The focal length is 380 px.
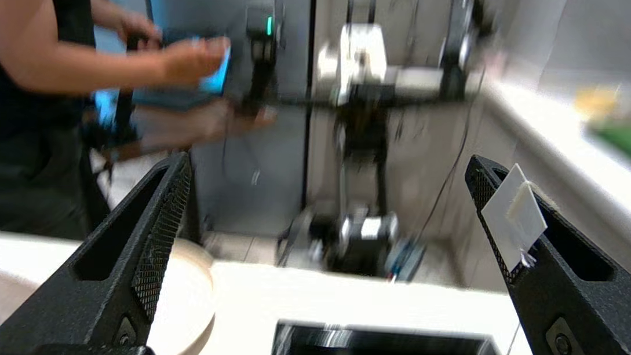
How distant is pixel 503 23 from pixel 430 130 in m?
0.68

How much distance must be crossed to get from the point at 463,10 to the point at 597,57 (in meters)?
0.52

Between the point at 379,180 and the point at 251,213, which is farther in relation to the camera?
the point at 251,213

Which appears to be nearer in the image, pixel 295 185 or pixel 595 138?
pixel 595 138

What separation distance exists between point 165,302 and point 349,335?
263 mm

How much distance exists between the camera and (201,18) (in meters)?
1.34

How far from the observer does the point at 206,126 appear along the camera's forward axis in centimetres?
106.3

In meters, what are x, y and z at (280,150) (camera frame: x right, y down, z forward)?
(-0.159, -0.119, 1.710)

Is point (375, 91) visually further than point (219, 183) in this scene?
No

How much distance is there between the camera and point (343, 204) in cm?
129.1

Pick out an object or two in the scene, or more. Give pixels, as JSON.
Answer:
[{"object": "small white paper tag", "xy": [515, 218]}]

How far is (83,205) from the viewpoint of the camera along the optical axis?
817 mm

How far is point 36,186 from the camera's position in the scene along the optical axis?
2.331 feet

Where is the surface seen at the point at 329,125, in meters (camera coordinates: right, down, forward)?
(0.059, -0.227, 1.681)

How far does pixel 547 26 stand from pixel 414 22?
1.684 feet

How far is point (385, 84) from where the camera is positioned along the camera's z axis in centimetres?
122.6

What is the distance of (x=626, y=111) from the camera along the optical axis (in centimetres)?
120.2

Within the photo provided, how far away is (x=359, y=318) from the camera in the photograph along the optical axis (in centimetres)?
42.5
